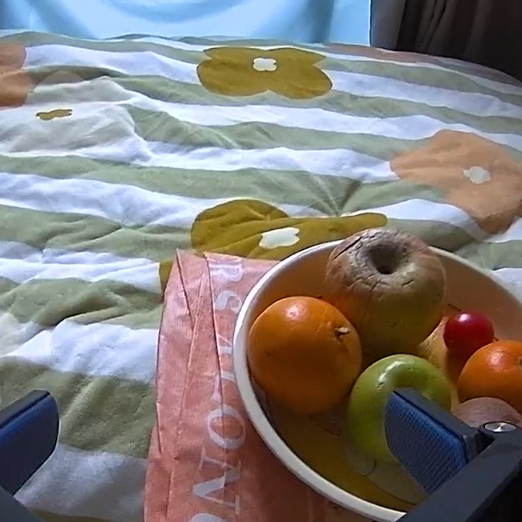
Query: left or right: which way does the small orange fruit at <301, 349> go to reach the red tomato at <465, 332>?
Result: right
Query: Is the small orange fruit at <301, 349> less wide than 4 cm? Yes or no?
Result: no
